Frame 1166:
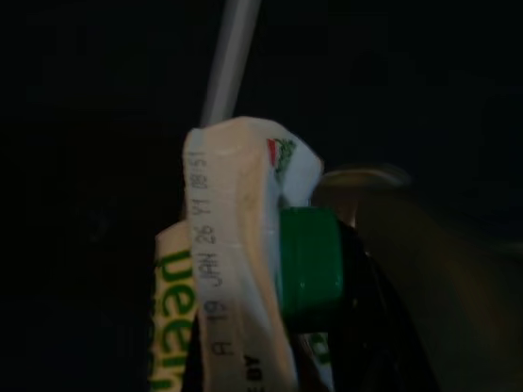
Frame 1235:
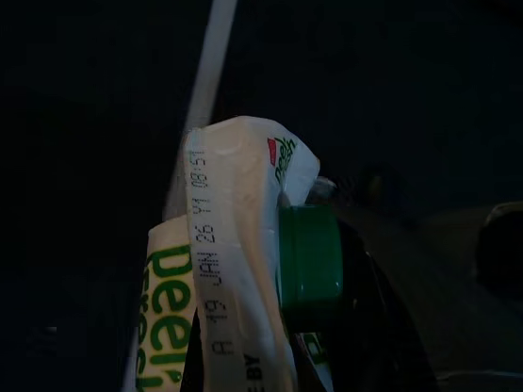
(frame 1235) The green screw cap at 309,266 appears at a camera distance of 7 cm.
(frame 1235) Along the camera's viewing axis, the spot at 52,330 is 56 cm out.
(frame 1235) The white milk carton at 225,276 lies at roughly 7 cm from the camera.
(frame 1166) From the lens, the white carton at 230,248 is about 8 cm away.
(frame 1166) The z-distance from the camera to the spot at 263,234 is 8 cm.
